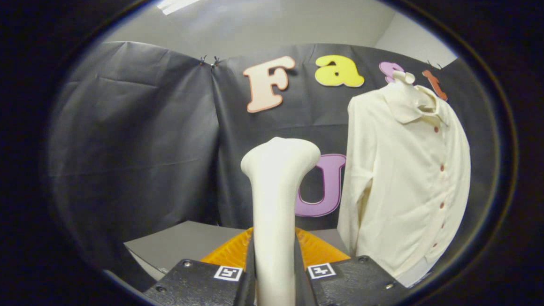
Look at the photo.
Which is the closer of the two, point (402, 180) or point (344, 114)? Point (402, 180).
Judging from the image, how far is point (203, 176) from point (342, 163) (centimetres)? 54.2 centimeters.
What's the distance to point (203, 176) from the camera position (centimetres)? 54.9 centimeters.
